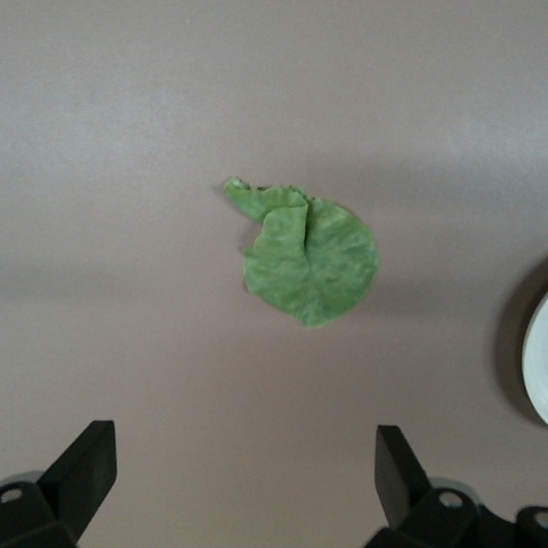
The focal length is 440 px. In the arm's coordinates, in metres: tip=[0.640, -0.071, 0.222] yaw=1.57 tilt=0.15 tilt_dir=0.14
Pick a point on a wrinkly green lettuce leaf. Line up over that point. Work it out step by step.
Wrinkly green lettuce leaf: pixel (312, 262)
Where the gripper would land: (256, 291)
Gap right in the picture ≈ 0.048 m
Gap up in the picture ≈ 0.025 m
Picture right, in the arm's axes = (cos(yaw), sin(yaw)) = (cos(1.57), sin(1.57)) = (0.001, 1.000)
Picture up, in the arm's axes = (-sin(yaw), cos(yaw)) = (-1.000, 0.001)
Move = gap right · picture right + gap up · picture up = 0.048 · (0.001, 1.000) + 0.025 · (-1.000, 0.001) = (-0.025, 0.048) m
Target = tip + move = (0.640, -0.071) + (-0.025, 0.048) = (0.615, -0.023) m
Distance to move = √((-0.025)² + 0.048²) = 0.054 m
Lined up to begin with (within 0.02 m)? 0.054 ≥ 0.02, so no
